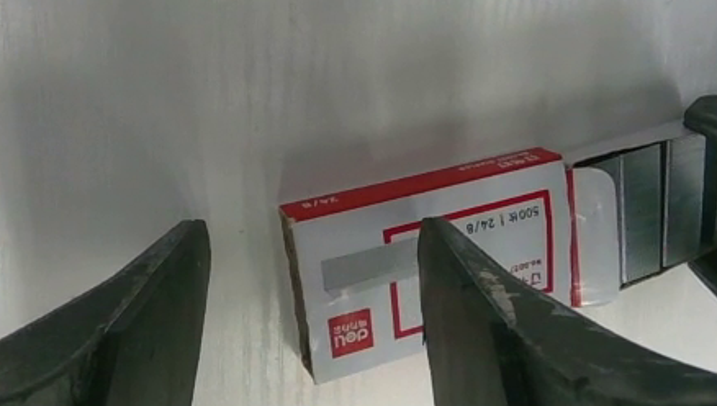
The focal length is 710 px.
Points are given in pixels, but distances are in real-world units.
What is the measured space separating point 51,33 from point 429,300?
88 mm

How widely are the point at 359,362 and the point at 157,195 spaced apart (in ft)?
0.19

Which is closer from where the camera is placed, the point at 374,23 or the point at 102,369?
the point at 102,369

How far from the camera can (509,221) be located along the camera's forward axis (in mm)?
168

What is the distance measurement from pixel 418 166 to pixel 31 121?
0.279ft

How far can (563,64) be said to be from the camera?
17.6cm

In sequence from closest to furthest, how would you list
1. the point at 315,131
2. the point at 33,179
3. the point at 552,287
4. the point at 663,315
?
the point at 33,179 → the point at 315,131 → the point at 552,287 → the point at 663,315

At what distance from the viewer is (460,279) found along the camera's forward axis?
10.9 centimetres

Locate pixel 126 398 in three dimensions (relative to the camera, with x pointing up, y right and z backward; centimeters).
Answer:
(-2.3, -2.8, -8.5)

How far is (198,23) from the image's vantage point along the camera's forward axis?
0.459 feet

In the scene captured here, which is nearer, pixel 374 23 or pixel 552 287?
pixel 374 23

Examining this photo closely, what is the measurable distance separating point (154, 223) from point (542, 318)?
8.6 centimetres

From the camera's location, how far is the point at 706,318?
0.22m

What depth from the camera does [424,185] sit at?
0.528 feet

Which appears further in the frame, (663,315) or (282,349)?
(663,315)

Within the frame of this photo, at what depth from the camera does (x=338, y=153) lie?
6.26 inches

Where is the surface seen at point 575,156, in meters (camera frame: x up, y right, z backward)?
(0.012, 0.053, -0.176)

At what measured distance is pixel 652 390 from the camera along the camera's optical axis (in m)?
0.07

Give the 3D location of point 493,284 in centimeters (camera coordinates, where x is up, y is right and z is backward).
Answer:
(-1.2, 2.0, -10.7)

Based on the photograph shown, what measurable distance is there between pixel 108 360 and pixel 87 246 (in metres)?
0.07

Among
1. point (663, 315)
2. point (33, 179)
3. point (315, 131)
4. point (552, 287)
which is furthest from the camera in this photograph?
point (663, 315)

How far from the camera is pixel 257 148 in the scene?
0.15 m

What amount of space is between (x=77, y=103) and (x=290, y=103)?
0.04 meters
